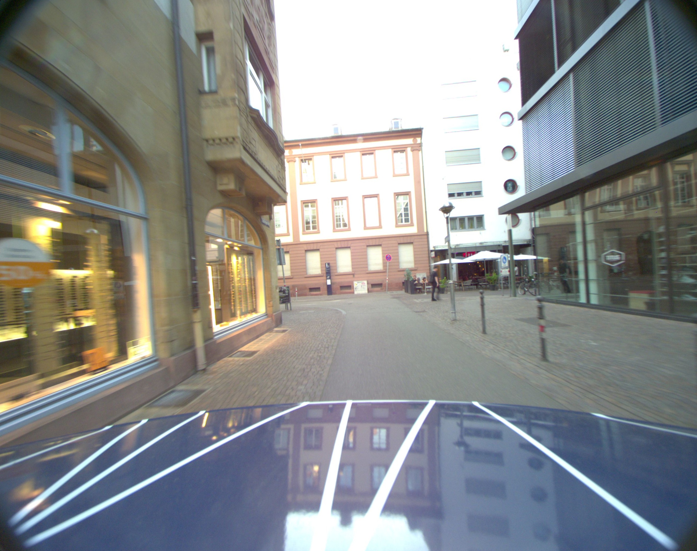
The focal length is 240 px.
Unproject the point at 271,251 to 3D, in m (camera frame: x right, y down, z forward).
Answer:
(-2.57, -0.87, 7.98)

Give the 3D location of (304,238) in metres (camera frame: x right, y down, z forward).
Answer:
(-3.98, -3.49, 21.54)

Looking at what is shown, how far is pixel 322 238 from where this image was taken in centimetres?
2147

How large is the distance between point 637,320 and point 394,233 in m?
16.0

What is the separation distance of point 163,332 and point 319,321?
612 centimetres

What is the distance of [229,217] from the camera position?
5954mm

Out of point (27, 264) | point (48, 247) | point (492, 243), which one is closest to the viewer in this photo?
point (27, 264)

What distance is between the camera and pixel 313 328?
26.7 feet

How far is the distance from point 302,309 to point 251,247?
672 cm

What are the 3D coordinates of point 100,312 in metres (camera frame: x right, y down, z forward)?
(-3.38, 0.47, 3.31)

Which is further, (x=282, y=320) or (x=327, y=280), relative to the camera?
(x=327, y=280)

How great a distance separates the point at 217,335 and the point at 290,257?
16.6 metres

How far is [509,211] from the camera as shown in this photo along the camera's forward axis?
1011cm

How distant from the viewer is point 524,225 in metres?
20.7

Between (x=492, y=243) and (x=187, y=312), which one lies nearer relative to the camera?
(x=187, y=312)

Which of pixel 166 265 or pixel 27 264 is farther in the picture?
pixel 166 265

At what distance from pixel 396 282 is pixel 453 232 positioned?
6389mm

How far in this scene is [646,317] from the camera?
19.9ft

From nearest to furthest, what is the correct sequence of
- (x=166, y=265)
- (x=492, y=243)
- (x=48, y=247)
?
(x=166, y=265)
(x=48, y=247)
(x=492, y=243)

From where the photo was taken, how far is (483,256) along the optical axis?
57.8ft

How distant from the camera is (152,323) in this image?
351 centimetres

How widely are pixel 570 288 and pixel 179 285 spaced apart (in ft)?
38.5

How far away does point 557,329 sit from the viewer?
6.18m
